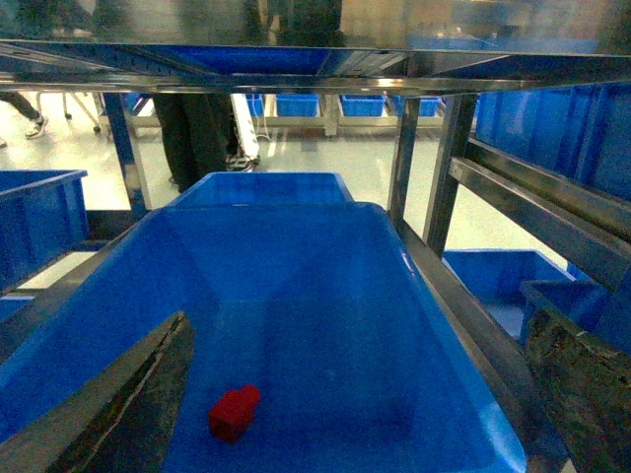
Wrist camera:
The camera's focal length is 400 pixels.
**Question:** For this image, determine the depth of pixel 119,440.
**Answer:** 6.9 cm from the camera.

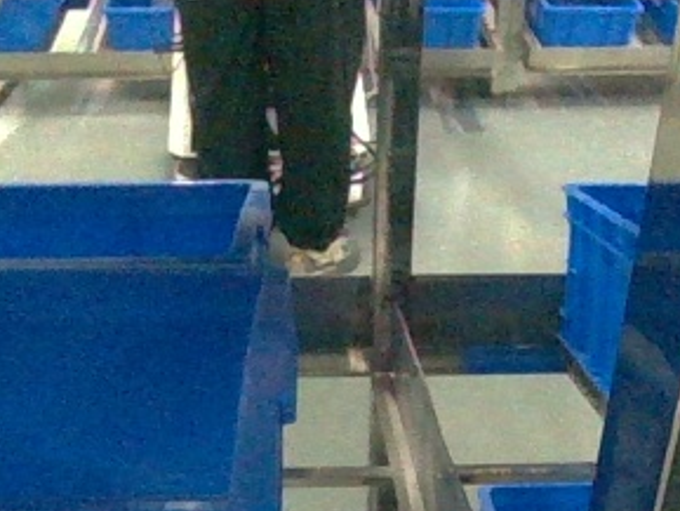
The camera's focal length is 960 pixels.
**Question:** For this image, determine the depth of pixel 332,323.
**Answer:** 102.7 cm from the camera.

